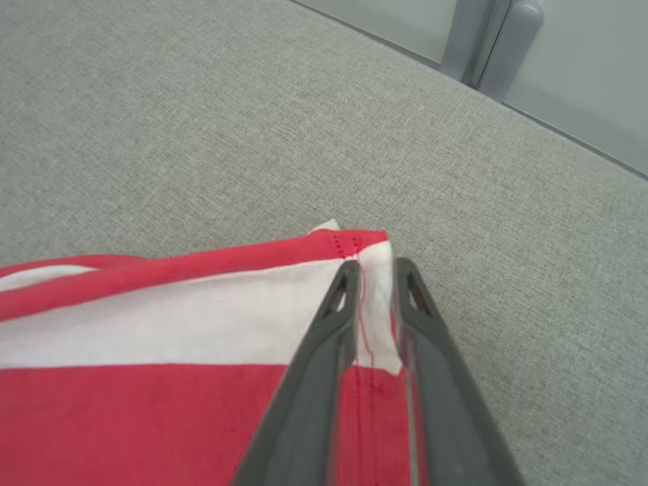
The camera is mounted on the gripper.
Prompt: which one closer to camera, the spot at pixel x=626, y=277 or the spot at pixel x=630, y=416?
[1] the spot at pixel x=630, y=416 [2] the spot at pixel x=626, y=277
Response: [1]

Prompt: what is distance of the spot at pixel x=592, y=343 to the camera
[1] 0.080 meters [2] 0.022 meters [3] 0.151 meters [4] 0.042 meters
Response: [3]

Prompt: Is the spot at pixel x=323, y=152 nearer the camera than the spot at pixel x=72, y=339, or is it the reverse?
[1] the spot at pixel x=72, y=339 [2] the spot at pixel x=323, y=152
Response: [1]

